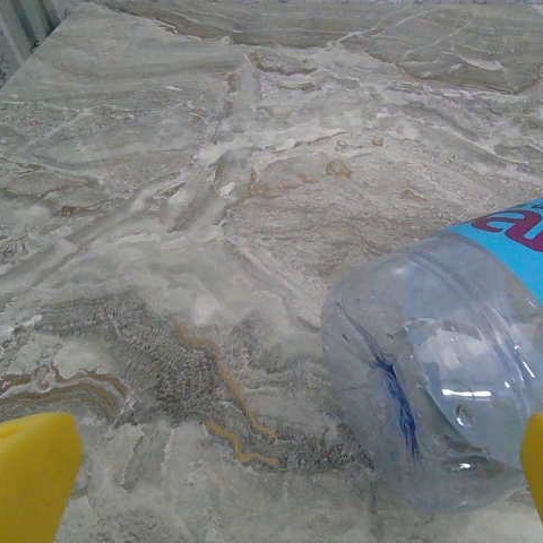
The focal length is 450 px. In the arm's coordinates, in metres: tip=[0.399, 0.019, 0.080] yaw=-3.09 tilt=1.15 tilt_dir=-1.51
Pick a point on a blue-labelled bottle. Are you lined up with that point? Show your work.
Blue-labelled bottle: at (511, 316)
Going straight down, the gripper lands at: (302, 509)
Offset right in the picture ≈ 0.048 m
Offset up in the picture ≈ 0.024 m
Picture right, in the arm's axes = (cos(yaw), sin(yaw)) = (cos(-3.09), sin(-3.09)) = (-0.999, -0.052)
Picture up, in the arm's axes = (-sin(yaw), cos(yaw)) = (0.052, -0.999)
Move = offset right * picture right + offset up * picture up = 0.048 * (-0.999, -0.052) + 0.024 * (0.052, -0.999) = (-0.047, -0.026) m
Target = tip + move = (0.399, 0.019) + (-0.047, -0.026) = (0.352, -0.007) m
Length of the move = sqrt((-0.047)^2 + (-0.026)^2) = 0.054 m
Lined up (within 0.02 m)? 0.054 >= 0.02, so no
